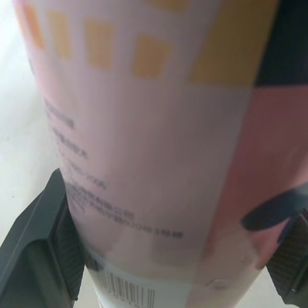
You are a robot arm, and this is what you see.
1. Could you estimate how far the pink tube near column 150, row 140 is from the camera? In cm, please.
4.4
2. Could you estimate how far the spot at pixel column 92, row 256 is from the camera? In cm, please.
6.3
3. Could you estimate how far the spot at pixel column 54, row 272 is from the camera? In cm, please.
6.0
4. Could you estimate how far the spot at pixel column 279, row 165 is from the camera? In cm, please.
4.9
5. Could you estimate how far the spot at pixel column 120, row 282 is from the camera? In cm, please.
6.1
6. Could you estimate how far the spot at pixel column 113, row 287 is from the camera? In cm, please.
6.4
